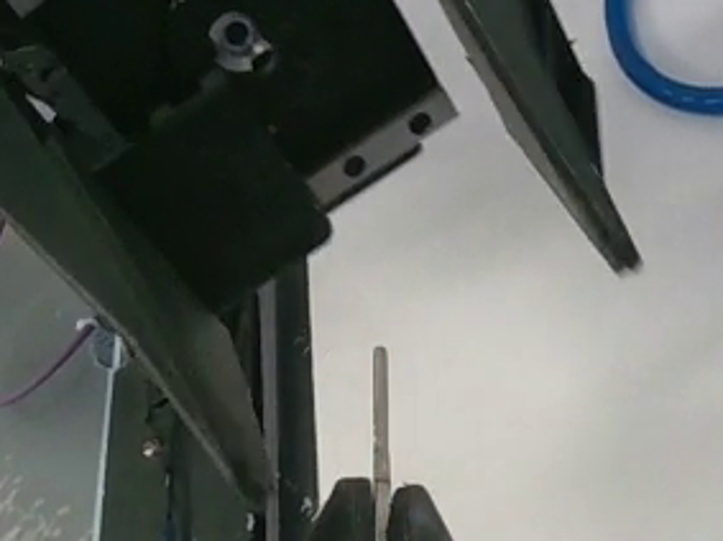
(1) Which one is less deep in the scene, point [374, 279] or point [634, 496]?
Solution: point [634, 496]
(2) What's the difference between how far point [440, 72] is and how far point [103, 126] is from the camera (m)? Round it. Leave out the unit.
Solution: 0.35
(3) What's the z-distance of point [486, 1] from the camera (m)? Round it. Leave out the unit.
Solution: 0.20
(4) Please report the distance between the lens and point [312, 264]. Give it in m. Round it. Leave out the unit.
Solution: 0.59
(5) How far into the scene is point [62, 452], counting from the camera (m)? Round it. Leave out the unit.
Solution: 0.66
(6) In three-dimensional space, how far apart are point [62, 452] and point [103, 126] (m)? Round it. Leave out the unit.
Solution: 0.46
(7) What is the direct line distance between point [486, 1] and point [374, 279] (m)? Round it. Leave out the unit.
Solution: 0.35
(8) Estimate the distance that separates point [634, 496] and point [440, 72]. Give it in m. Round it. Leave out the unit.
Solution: 0.30
